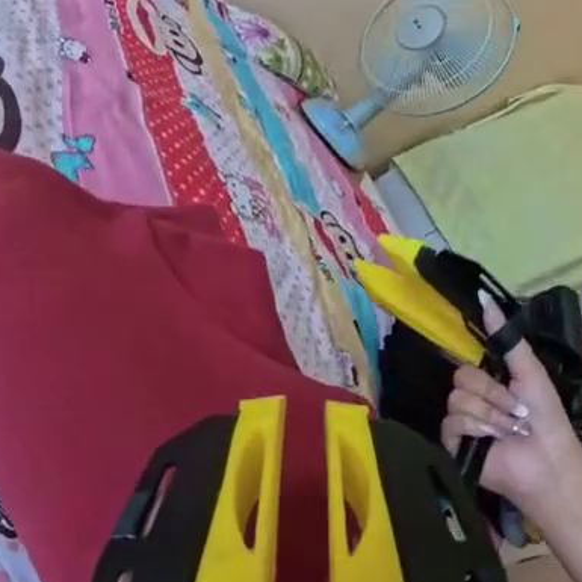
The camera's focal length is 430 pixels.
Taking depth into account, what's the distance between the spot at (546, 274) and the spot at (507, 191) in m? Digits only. 0.48
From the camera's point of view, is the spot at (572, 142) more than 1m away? Yes
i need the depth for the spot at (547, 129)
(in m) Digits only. 2.10
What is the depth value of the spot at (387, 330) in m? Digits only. 0.81
